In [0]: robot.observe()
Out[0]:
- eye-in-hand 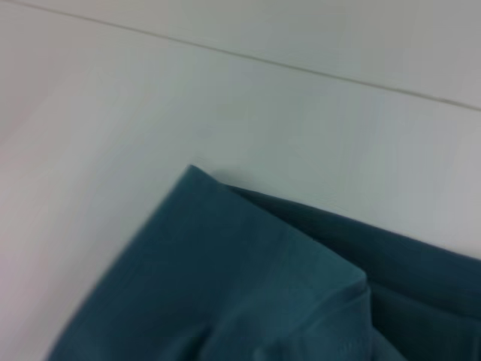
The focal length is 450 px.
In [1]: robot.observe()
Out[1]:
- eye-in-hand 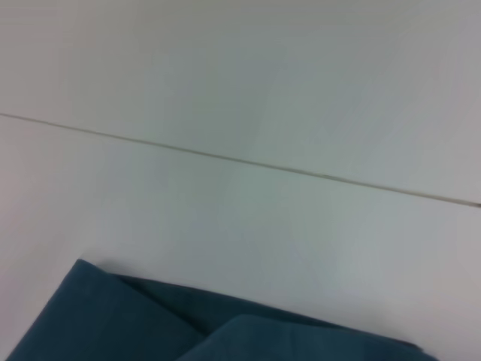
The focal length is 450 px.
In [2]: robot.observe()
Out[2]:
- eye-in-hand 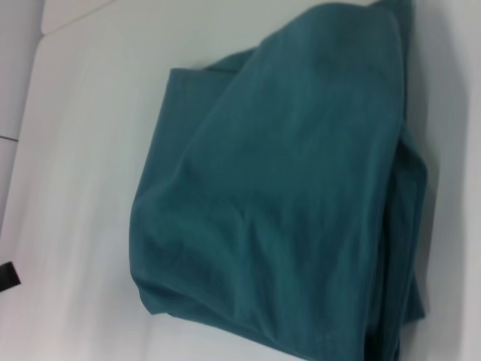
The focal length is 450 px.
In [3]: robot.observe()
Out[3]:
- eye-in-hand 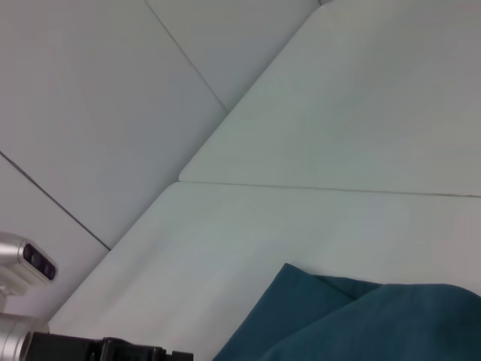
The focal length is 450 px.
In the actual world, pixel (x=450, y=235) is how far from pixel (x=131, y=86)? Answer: Approximately 611 millimeters
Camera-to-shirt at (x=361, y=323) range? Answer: Approximately 373 millimeters
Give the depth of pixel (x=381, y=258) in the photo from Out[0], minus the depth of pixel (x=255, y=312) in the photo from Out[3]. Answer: -190 millimeters
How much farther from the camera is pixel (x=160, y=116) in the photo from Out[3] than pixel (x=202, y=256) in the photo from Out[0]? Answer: 550 millimeters
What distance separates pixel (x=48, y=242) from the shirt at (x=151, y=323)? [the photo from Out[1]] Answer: Approximately 124 millimeters
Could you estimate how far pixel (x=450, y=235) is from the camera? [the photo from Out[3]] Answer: Approximately 416 millimeters
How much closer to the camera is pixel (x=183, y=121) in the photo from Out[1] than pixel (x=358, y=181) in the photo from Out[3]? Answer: 126 millimeters
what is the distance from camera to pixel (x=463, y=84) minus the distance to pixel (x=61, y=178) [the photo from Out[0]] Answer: Approximately -65 millimeters
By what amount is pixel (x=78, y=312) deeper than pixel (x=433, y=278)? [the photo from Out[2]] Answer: Approximately 269 millimeters
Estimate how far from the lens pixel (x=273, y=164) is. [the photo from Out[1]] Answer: Approximately 372 millimeters
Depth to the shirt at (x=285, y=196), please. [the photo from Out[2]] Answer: Approximately 289 millimeters
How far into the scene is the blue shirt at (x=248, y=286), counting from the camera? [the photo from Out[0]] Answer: Approximately 303 millimeters
